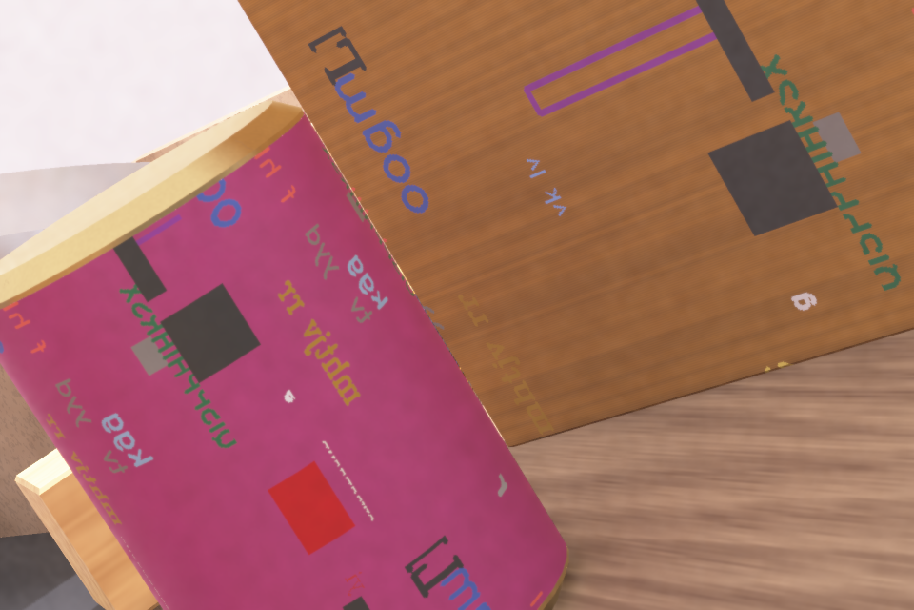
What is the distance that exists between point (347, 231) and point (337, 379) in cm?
2.9

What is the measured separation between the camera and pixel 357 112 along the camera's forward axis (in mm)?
470

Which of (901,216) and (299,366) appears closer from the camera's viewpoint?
(299,366)

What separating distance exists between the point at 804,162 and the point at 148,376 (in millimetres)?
145

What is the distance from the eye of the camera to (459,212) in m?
0.468

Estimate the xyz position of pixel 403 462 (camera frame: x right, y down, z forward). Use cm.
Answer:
(-1.0, 2.9, 36.4)

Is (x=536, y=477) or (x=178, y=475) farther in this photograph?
(x=536, y=477)

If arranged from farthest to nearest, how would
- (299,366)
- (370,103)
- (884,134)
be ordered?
1. (370,103)
2. (884,134)
3. (299,366)

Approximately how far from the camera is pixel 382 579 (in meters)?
0.362

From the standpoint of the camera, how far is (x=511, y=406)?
1.608 feet

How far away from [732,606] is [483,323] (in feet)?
0.496

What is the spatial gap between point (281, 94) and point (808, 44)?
547 millimetres

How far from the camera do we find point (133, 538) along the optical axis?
0.372 m

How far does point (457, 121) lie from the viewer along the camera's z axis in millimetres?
455

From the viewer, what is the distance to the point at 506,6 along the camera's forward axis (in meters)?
0.432

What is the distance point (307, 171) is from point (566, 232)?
10.2cm

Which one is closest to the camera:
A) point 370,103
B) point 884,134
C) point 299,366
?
point 299,366

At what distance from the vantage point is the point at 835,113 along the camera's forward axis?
1.318 feet

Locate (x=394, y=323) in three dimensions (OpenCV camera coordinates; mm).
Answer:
(-12, 3, 371)

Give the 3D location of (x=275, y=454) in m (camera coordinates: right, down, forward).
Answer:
(-0.032, 0.026, 0.356)

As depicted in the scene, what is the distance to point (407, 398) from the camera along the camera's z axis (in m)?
0.368

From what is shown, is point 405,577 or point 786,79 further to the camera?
point 786,79

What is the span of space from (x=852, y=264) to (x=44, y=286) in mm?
168
